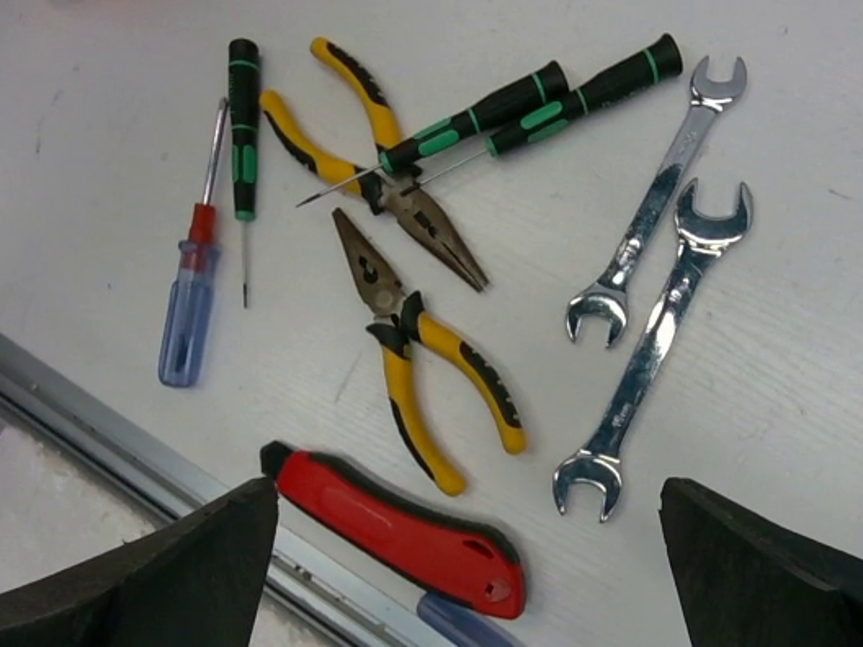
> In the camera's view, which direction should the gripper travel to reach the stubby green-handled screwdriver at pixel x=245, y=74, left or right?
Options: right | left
left
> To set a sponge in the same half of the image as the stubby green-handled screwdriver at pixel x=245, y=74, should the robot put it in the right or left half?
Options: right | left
left
